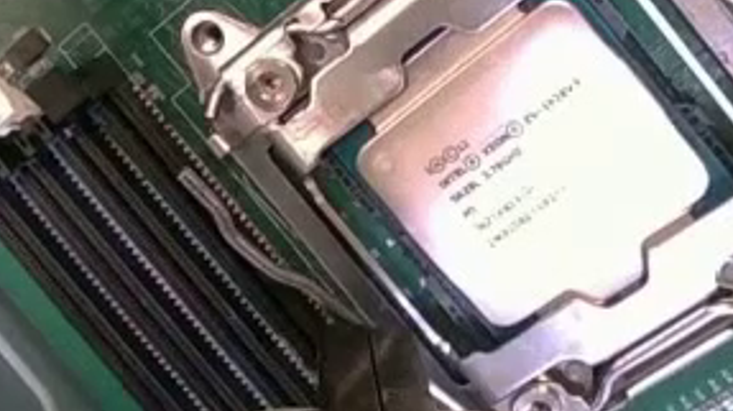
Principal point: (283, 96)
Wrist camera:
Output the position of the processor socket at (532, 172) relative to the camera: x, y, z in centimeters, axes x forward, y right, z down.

15.3, 3.8, 1.2

